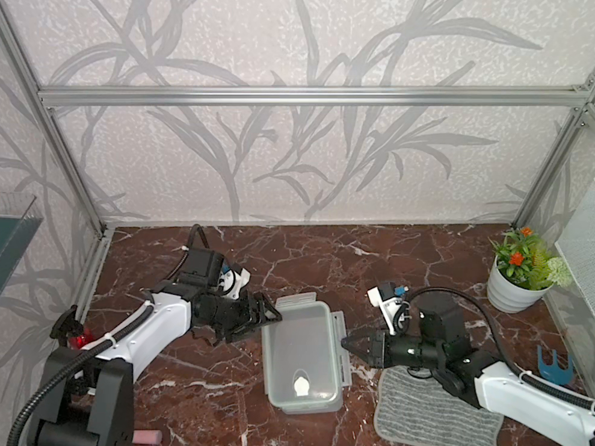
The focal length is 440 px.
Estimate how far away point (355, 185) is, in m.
1.180
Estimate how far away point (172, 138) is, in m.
1.063
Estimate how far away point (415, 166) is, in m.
1.133
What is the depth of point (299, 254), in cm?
116.7
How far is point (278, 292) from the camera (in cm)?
108.9
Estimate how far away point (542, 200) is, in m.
1.158
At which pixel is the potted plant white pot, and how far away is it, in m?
(503, 295), 0.990 m
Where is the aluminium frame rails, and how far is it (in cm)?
(584, 96), 95.2 cm
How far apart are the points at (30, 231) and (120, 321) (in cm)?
33.6
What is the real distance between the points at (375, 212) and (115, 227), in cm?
73.3
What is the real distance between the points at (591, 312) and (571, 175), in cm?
40.2
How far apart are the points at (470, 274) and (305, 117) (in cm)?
56.4
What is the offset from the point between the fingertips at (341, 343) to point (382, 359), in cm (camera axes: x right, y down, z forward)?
5.7, 0.9, -9.3
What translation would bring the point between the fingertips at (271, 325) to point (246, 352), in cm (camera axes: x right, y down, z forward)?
-5.8, 7.3, 9.2
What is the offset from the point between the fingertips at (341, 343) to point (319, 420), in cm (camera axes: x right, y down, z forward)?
-3.8, 16.5, 5.9
